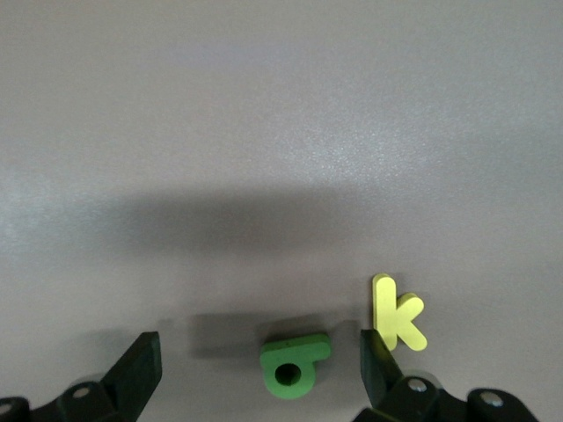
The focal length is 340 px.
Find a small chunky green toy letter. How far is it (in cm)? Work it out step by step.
Pixel: (288, 360)
Endpoints: (292, 338), (303, 394)
Span in the image = sqrt((303 - 292)**2 + (394 - 338)**2) = 57 px
Actual span ~ 2.5 cm
Depth = focal length * actual span / span in the image = 340 * 2.5 / 57 = 14.9 cm
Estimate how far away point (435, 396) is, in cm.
9.9
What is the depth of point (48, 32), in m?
0.153
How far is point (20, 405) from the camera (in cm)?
9.7
